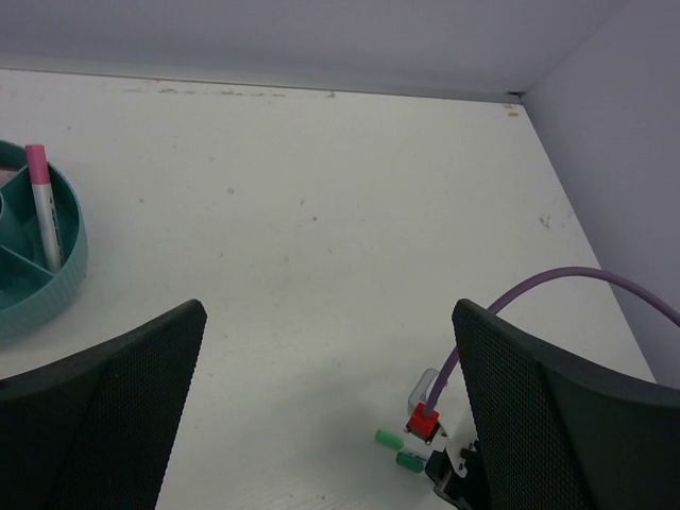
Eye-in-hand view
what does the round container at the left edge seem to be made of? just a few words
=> teal plastic, by the look of it
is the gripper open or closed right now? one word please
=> open
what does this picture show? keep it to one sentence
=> a view past two dark gripper fingers onto a scuffed white surface, with a teal divided container holding a pink-capped marker on the left and a purple cable with a red end and some small green pieces at the lower right.
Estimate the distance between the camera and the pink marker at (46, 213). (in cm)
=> ~32.4 cm
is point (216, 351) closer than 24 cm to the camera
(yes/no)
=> no
